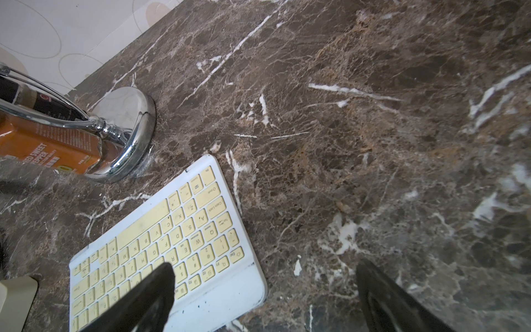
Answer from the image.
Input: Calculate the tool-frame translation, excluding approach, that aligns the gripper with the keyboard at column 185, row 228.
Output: Shift 85 millimetres to the left and 57 millimetres down.
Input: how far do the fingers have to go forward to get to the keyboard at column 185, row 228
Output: 85 millimetres in the pointing direction.
